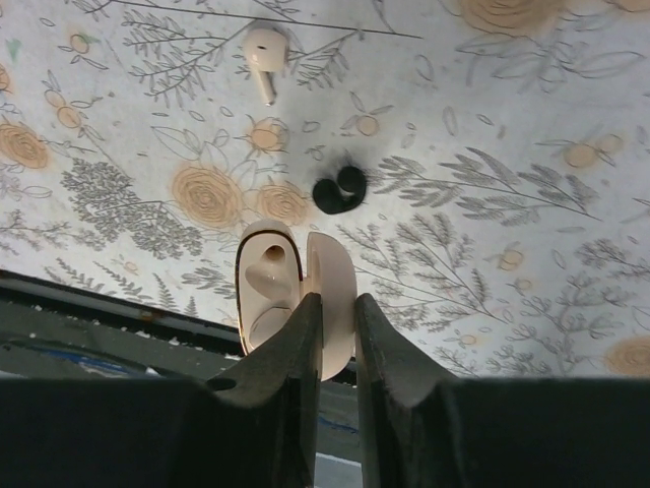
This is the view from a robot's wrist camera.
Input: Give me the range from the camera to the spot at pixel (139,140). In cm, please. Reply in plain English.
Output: Around 22.4 centimeters.
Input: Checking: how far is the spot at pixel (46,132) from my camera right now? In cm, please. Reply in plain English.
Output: 23.5 centimeters from the camera.
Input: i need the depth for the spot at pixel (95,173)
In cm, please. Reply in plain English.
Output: Somewhere near 24.5 centimeters.
